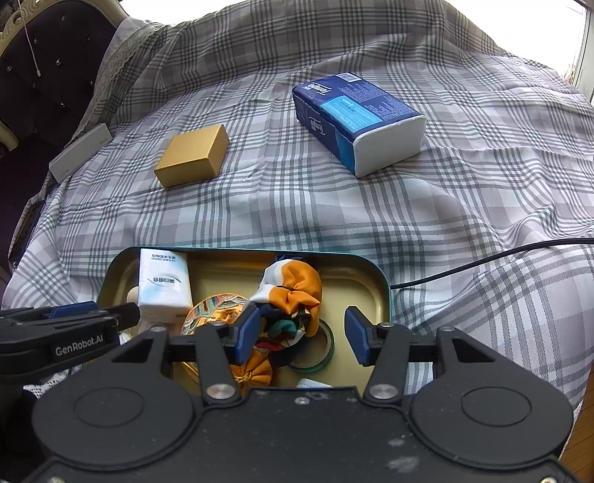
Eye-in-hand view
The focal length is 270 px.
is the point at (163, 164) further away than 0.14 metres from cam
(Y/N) Y
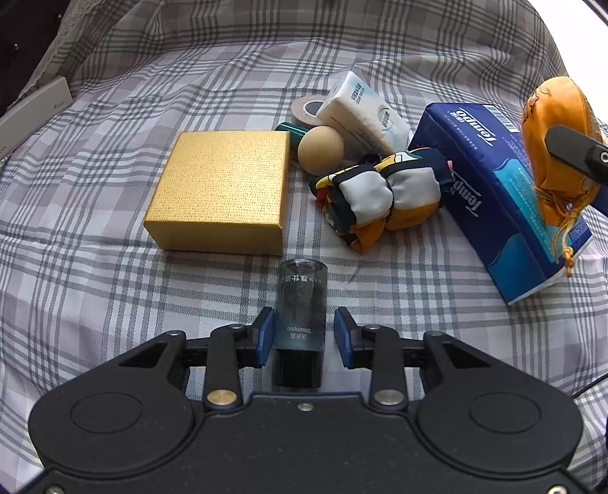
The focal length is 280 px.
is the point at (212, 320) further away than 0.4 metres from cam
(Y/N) N
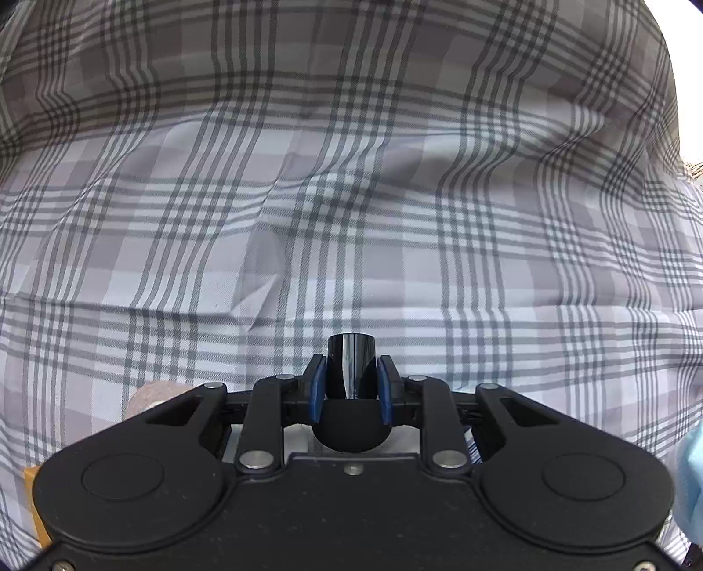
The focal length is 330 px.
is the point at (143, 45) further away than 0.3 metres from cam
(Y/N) N
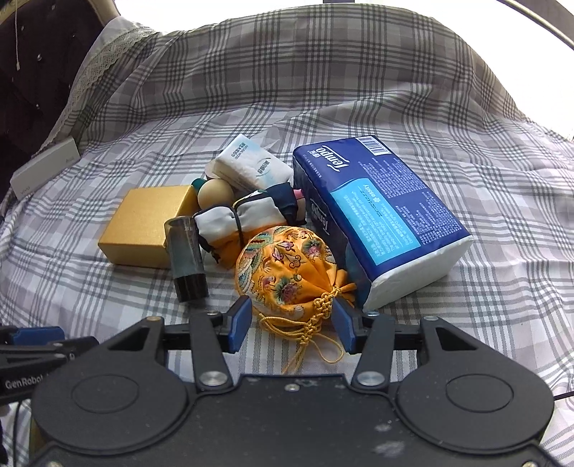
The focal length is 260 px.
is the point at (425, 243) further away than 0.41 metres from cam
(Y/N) N
